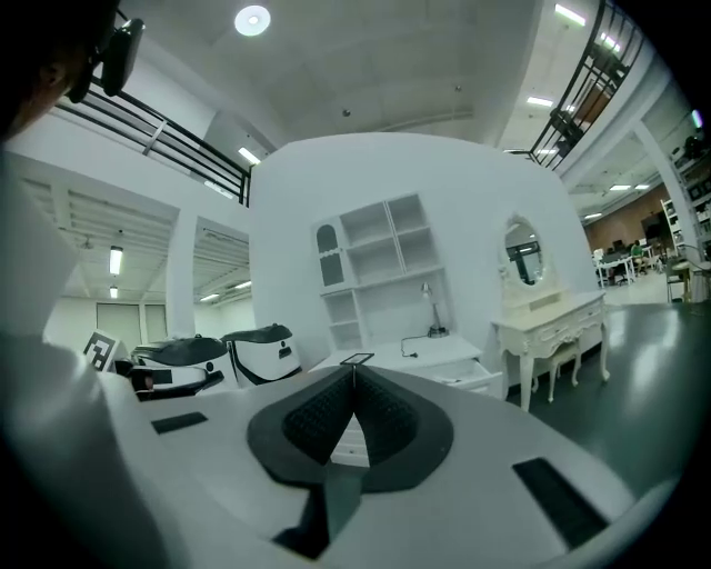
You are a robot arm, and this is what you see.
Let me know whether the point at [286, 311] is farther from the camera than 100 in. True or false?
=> False
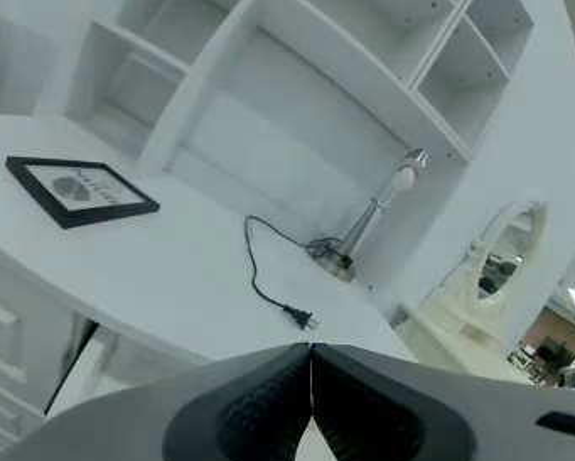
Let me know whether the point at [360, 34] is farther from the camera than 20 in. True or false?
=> True
